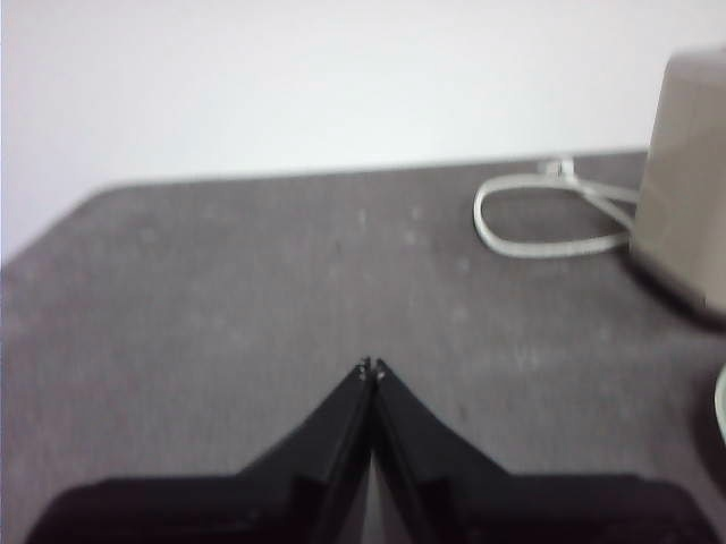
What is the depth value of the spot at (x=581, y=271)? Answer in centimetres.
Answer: 45.9 centimetres or so.
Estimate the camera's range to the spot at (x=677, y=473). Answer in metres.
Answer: I'd estimate 0.266 metres.
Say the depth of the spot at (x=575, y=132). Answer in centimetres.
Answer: Close to 78.3 centimetres.
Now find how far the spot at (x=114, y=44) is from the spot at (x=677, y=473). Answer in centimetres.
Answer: Approximately 76.5 centimetres.
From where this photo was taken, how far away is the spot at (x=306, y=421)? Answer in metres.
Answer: 0.097 metres, roughly.
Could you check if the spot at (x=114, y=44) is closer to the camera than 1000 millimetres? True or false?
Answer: true
